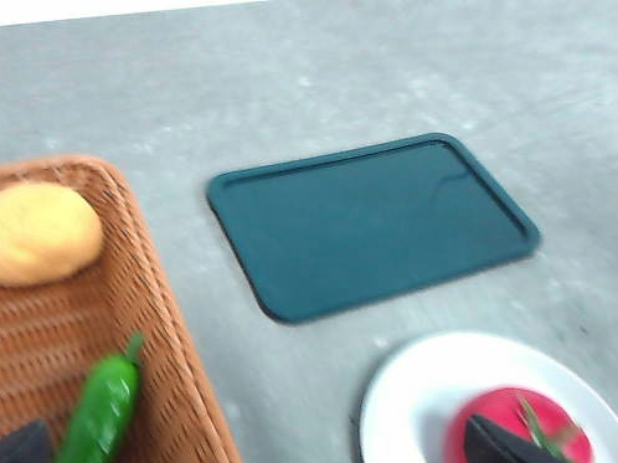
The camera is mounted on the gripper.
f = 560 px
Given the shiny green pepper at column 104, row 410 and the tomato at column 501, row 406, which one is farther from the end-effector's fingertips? The tomato
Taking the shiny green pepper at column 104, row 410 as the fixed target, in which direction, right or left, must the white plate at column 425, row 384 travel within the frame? Left
